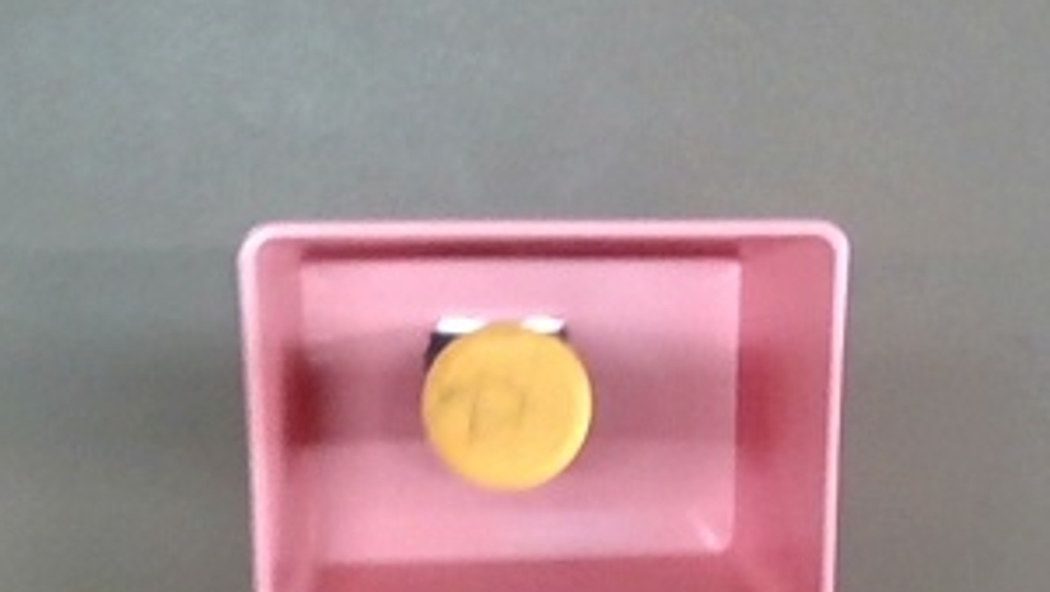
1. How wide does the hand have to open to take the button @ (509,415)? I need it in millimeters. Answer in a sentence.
Side to side, the width of the button @ (509,415) is about 39mm.
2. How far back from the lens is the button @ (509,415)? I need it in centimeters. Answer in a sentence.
From the viewpoint of this photo, the button @ (509,415) is 31.2cm away.
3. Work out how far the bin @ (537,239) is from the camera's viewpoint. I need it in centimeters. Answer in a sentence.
Seen from the camera, the bin @ (537,239) lies at a depth of 33.8cm.
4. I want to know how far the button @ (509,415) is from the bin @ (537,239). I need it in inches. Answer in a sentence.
The actual distance between the button @ (509,415) and the bin @ (537,239) is close to 2.0in.
